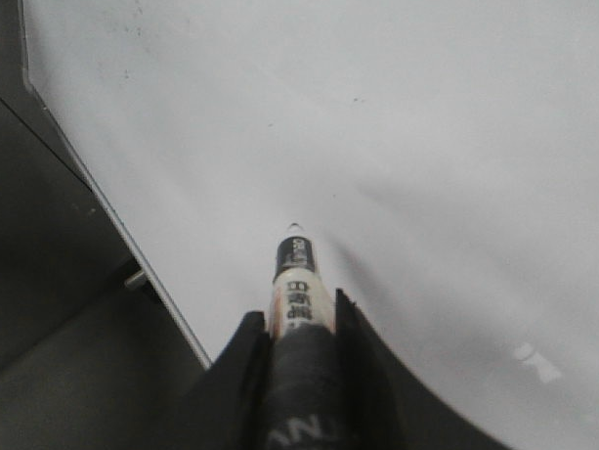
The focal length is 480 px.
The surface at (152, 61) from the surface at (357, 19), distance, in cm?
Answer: roughly 20.1cm
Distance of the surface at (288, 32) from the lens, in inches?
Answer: Around 10.1in.
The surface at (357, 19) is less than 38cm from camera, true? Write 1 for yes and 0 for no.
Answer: 1
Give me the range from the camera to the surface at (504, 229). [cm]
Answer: About 19.2cm.
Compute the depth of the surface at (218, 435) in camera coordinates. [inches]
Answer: The camera is 2.6in from the surface at (218, 435).
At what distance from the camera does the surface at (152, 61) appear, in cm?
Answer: 36.5cm or so.
